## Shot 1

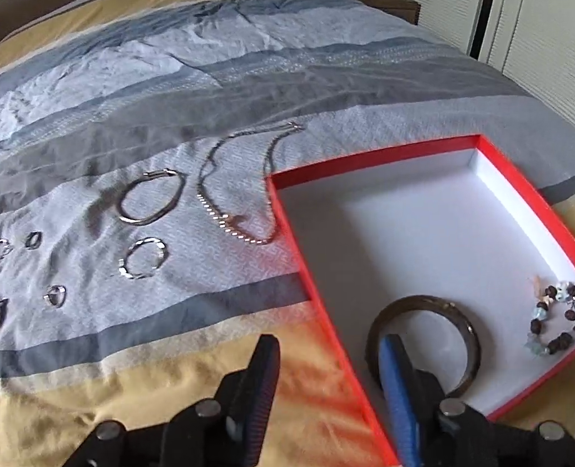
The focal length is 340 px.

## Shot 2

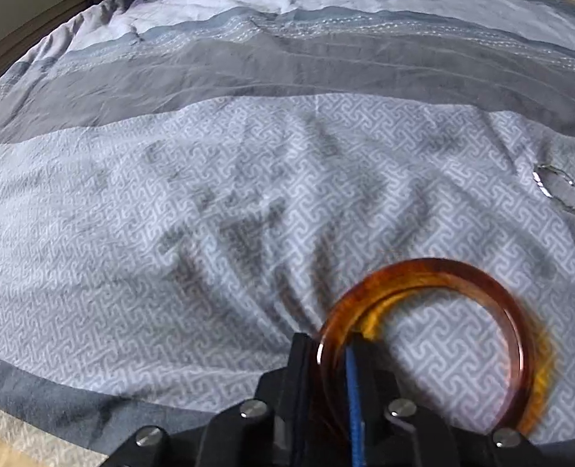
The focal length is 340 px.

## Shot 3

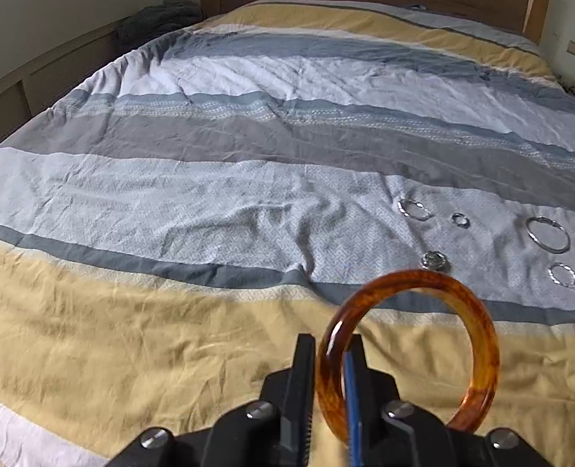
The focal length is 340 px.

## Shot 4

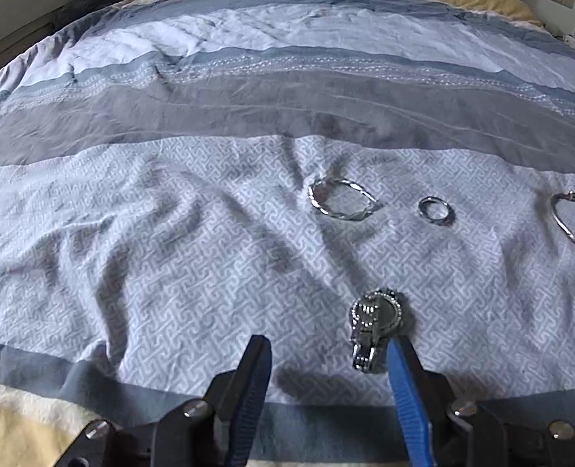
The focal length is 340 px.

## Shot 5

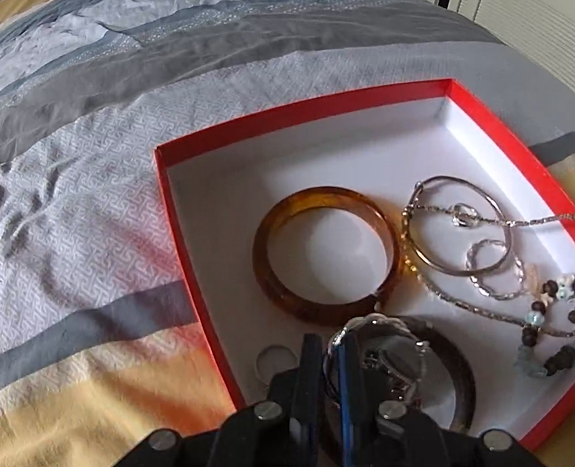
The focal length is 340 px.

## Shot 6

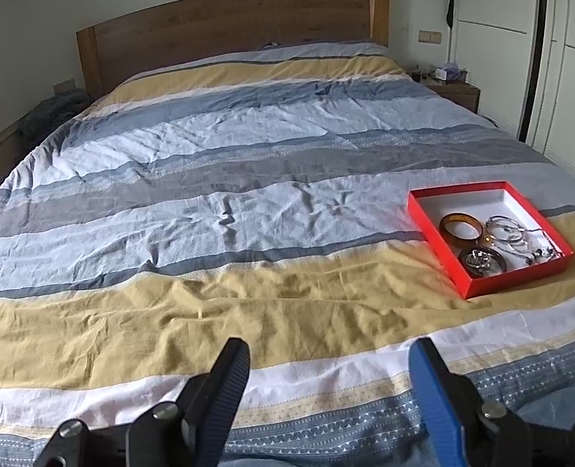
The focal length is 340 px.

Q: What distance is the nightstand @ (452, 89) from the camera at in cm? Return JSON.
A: {"result_cm": 170.5}
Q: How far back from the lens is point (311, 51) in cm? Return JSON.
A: {"result_cm": 157.3}
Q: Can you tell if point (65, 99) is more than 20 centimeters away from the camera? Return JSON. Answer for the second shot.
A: {"result": true}
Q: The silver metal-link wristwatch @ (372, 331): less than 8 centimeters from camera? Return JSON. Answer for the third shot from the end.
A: {"result": false}
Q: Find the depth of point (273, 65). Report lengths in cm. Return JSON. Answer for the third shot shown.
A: {"result_cm": 79.0}
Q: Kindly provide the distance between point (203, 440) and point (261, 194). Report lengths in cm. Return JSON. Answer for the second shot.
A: {"result_cm": 10.4}
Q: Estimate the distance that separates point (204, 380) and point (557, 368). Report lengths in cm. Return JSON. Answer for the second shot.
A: {"result_cm": 12.0}
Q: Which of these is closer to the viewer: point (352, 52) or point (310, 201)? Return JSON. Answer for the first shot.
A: {"result": "point (310, 201)"}
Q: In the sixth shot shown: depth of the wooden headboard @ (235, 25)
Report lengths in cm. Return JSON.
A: {"result_cm": 166.2}
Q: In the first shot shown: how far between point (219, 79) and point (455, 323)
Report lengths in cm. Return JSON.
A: {"result_cm": 42.9}
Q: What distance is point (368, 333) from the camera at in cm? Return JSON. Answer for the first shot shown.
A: {"result_cm": 20.3}
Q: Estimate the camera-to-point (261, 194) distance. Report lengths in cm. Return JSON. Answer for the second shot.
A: {"result_cm": 14.7}
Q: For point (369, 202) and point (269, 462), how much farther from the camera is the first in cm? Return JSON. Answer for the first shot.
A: {"result_cm": 11.9}
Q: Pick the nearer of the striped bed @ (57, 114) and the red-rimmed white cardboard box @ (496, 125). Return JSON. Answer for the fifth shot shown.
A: {"result": "red-rimmed white cardboard box"}
